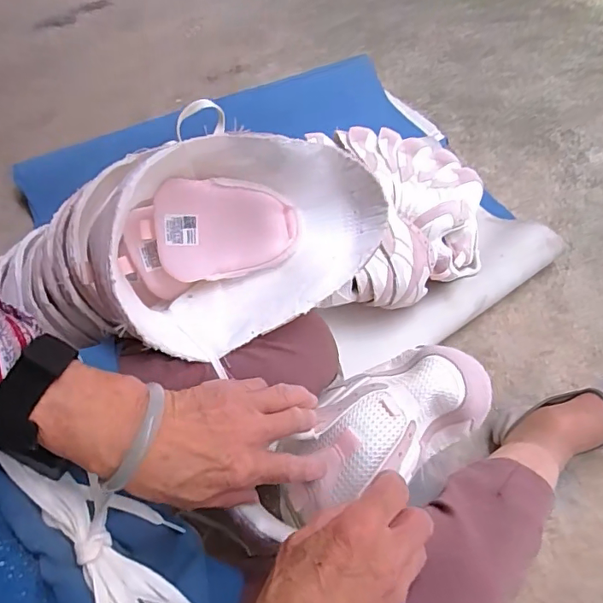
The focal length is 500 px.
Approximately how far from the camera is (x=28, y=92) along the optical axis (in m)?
1.082

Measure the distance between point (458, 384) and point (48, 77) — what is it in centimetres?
111.5

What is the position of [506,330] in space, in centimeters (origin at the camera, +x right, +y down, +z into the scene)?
(34.0, 4.9, 82.5)

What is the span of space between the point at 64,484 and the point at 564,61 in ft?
4.700

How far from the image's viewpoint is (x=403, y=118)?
113.9 centimetres

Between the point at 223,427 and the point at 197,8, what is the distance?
1356 mm

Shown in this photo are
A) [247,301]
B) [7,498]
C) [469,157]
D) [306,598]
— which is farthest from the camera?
[469,157]

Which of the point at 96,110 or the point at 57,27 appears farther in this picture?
the point at 57,27

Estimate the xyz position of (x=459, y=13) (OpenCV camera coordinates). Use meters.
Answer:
(0.431, -0.788, 1.357)

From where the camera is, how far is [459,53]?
125.7 cm

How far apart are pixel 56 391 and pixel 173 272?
151 mm

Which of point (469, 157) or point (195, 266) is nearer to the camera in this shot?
point (195, 266)

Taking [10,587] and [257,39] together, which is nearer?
[10,587]

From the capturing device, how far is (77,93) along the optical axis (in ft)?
3.523

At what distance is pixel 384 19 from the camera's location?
4.337ft

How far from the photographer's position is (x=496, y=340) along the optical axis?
0.817 m

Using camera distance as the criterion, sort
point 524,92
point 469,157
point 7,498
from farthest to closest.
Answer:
point 524,92 > point 469,157 > point 7,498

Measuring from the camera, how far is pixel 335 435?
0.378m

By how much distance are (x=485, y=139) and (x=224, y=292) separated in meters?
0.902

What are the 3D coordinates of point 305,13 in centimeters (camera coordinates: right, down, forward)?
(1.0, -78.7, 135.6)

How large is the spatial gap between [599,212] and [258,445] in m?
0.951

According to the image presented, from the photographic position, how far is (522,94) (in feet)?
3.852

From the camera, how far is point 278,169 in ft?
1.197
